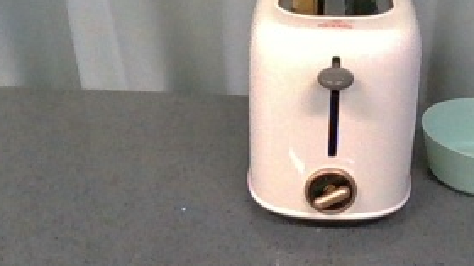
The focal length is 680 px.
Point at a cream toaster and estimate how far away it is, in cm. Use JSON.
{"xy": [332, 73], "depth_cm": 45.2}
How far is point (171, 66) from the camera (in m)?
0.767
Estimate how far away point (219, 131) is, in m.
0.705
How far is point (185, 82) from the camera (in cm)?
78.3
